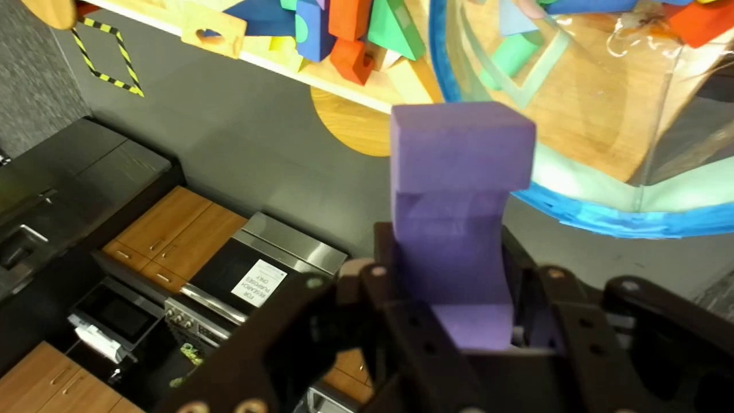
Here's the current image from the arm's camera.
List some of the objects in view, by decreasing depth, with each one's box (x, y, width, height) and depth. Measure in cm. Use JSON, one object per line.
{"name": "wooden cabinet", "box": [116, 186, 96, 73], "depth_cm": 288.8}
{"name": "wooden cabinet", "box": [153, 204, 94, 77], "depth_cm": 280.0}
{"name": "wooden cabinet", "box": [103, 240, 48, 31], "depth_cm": 277.3}
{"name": "wooden cabinet", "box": [140, 262, 46, 31], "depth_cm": 267.2}
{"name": "white paper sign", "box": [231, 259, 56, 48], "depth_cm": 260.4}
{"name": "wooden cabinet", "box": [0, 342, 80, 71], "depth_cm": 242.1}
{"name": "round wooden stool", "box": [311, 87, 79, 70], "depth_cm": 110.6}
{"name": "yellow wooden block", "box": [386, 56, 57, 48], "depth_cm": 57.4}
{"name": "red block", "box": [330, 38, 44, 47], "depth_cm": 55.2}
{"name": "blue block", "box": [296, 0, 40, 62], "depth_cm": 54.6}
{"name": "green triangular block", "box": [368, 0, 57, 60], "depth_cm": 52.6}
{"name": "yellow wooden block", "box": [181, 2, 66, 57], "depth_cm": 50.8}

